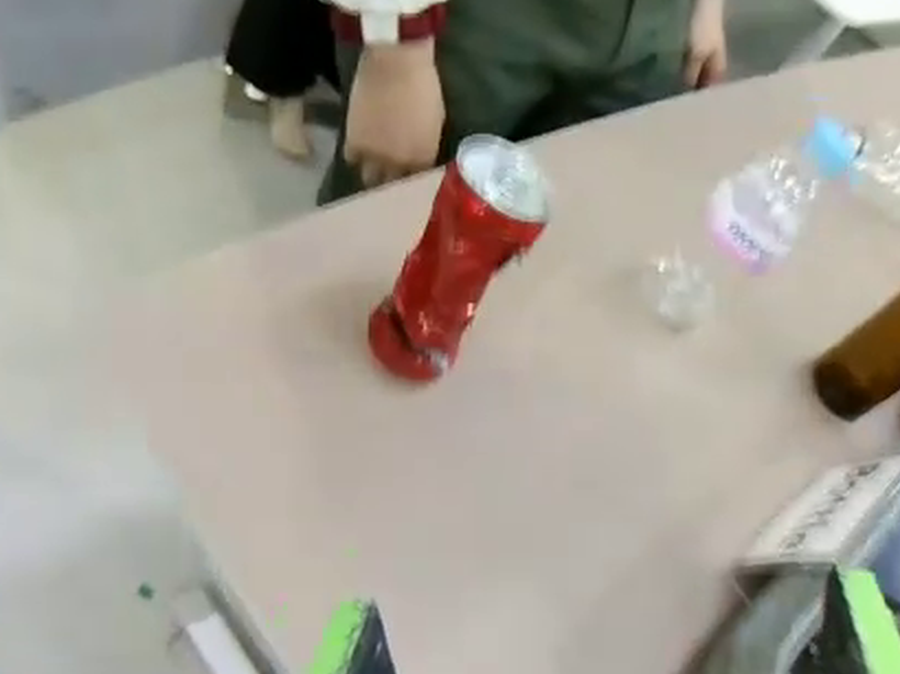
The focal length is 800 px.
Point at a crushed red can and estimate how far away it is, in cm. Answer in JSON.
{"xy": [490, 211], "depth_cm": 33.5}
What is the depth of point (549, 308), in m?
0.483
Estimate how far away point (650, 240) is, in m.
0.546
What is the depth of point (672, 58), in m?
0.765
